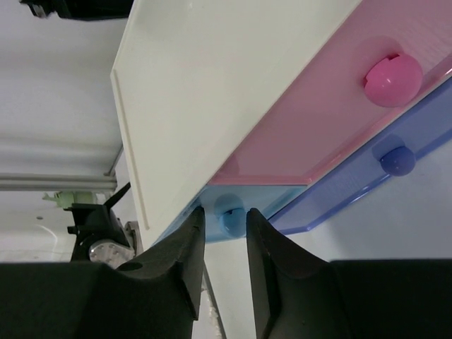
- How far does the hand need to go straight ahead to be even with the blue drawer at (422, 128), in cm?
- 4 cm.
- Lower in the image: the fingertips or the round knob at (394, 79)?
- In the image, the fingertips appear lower than the round knob at (394, 79).
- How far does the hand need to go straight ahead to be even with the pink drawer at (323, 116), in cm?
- 1 cm.
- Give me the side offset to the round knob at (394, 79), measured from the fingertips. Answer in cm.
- Looks like 6 cm to the right.
